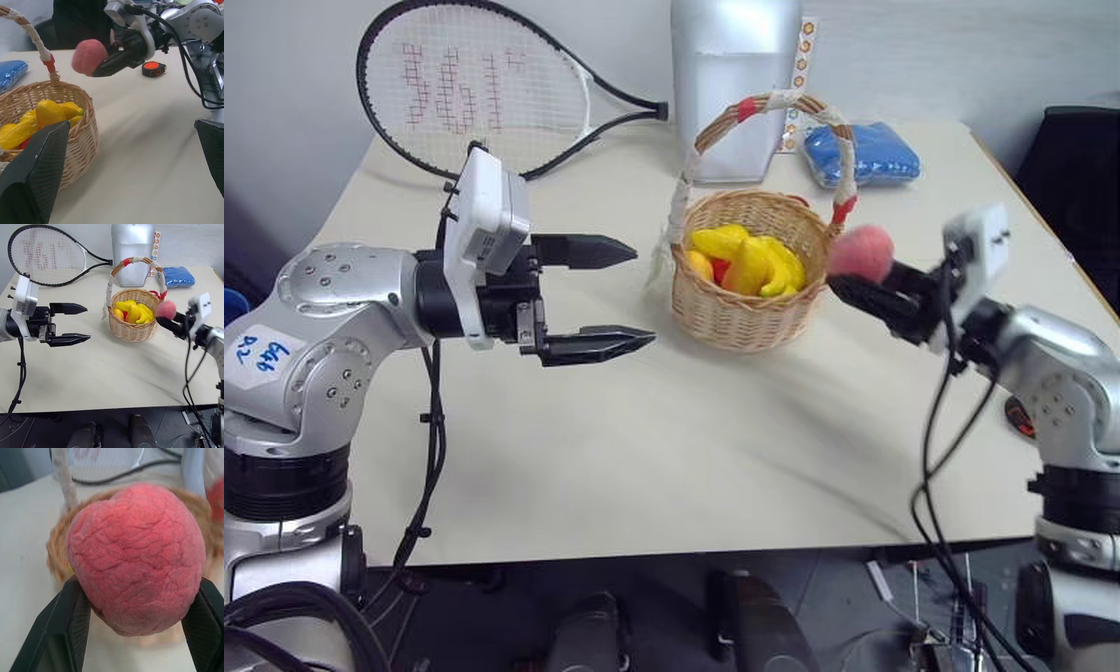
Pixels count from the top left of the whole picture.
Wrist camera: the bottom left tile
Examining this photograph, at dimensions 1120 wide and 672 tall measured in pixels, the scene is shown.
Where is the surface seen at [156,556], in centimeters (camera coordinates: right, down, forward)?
(1.4, -0.1, 6.0)

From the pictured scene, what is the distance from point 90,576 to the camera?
0.065m

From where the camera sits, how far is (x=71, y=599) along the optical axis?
6.6cm

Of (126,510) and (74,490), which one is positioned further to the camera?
(74,490)

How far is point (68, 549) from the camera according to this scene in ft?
0.233

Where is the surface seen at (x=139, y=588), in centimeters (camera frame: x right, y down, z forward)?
(0.9, 0.9, 6.1)

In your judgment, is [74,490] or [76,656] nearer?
[76,656]

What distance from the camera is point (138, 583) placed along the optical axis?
0.060 m

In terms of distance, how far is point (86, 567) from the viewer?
65 mm

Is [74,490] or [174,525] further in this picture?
[74,490]

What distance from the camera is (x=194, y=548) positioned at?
6.5 cm

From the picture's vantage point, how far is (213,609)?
60 millimetres

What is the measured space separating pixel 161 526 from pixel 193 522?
0.68 inches

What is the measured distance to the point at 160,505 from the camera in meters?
0.063

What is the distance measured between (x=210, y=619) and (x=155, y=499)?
1.79 inches
